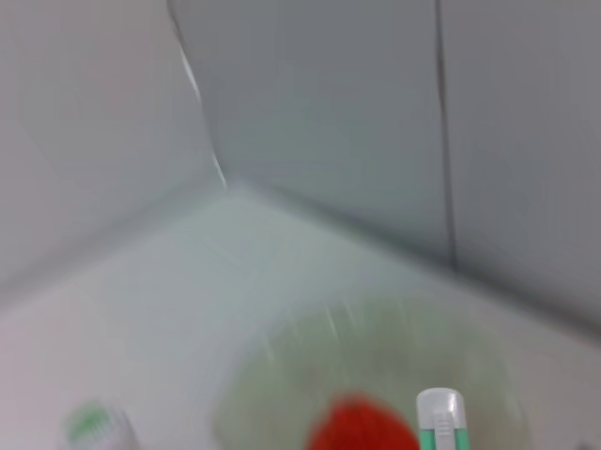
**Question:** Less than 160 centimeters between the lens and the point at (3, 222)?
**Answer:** Yes

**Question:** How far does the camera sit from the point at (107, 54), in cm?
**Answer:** About 71.7 centimeters

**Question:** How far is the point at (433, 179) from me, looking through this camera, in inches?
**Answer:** About 22.6 inches

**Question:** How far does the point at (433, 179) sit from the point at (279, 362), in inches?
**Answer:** About 9.5 inches

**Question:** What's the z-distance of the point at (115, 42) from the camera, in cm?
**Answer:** About 71.9 centimeters

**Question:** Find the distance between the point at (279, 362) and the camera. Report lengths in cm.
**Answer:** About 47.6 centimeters

